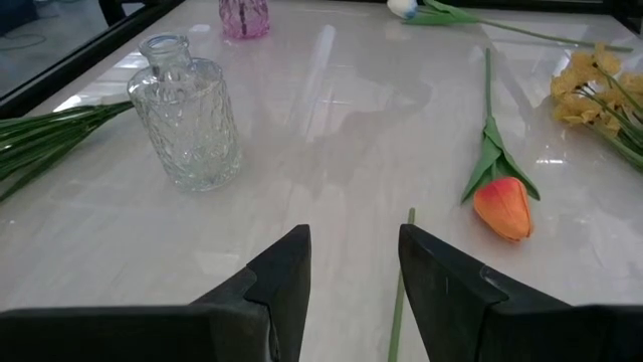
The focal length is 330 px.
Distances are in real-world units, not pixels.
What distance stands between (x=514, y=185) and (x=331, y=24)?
1.309 feet

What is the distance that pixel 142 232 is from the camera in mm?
232

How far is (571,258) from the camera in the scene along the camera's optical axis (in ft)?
0.713

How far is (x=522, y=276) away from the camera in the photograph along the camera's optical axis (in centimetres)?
20.9

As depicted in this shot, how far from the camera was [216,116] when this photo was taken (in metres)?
0.227

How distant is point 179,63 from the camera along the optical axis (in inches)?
8.10

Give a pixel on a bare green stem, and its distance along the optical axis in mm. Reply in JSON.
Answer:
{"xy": [396, 327], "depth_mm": 186}

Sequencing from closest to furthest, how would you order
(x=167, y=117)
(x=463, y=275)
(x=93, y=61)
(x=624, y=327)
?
(x=624, y=327)
(x=463, y=275)
(x=167, y=117)
(x=93, y=61)

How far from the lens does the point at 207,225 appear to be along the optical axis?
0.777 feet

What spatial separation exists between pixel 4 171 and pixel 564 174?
0.451m

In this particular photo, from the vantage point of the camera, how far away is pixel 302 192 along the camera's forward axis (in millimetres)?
260

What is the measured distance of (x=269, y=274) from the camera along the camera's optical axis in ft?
0.233

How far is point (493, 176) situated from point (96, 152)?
34.3 centimetres

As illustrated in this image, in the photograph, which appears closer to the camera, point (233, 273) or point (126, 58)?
point (233, 273)

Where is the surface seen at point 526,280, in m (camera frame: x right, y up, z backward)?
(0.130, -0.061, -0.207)

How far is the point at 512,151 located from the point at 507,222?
0.111m

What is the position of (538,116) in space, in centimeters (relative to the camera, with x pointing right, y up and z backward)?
(22.1, 7.1, -33.4)

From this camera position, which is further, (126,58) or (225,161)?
(126,58)
